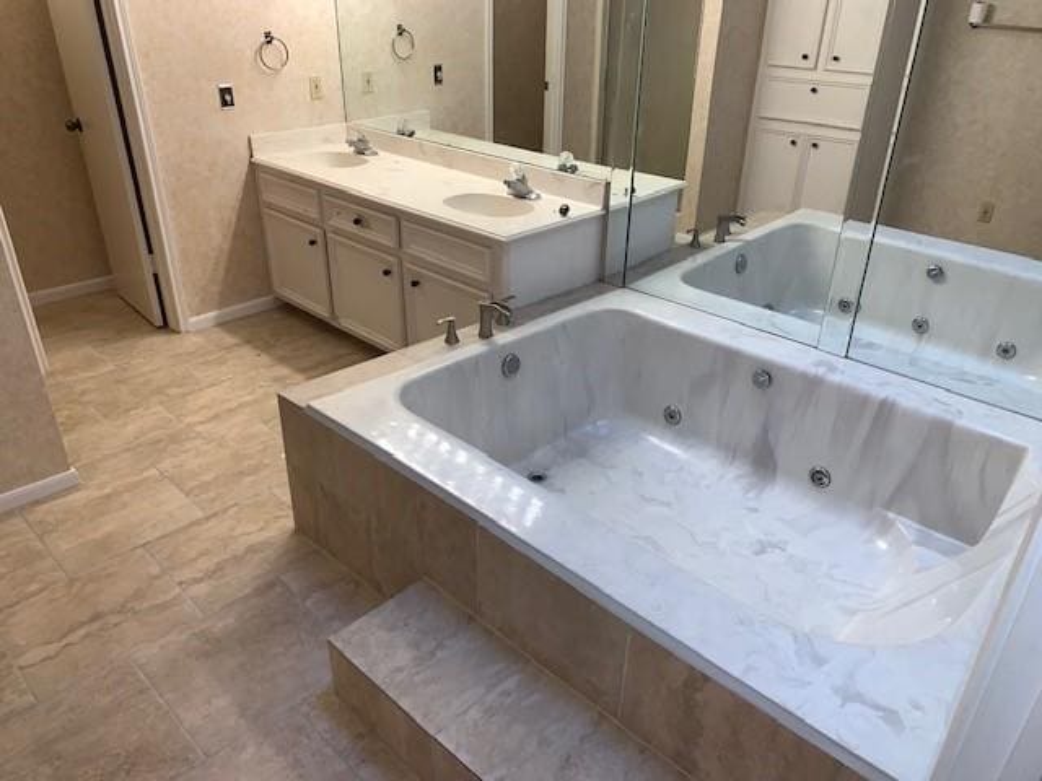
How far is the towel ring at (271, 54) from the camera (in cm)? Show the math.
Edge pixels: (271, 31), (271, 72)
Physical size ≈ 18.7 cm
Apparent size = 72 − 31 = 41 px
Focal length ≈ 770 px
Depth = focal length × physical size ÷ apparent size = 770 × 18.7 ÷ 41 = 351.2 cm
